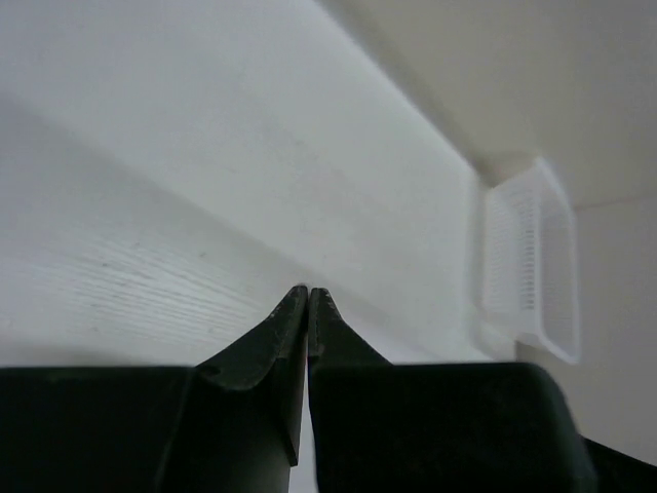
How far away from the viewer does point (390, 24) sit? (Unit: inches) 21.8 inches.
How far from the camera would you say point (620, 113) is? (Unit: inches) 24.7 inches.
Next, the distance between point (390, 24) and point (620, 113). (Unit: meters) 0.397 meters.
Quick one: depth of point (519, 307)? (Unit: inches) 25.4 inches.
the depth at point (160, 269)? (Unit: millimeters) 324 millimeters.
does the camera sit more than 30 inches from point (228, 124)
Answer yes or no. No.
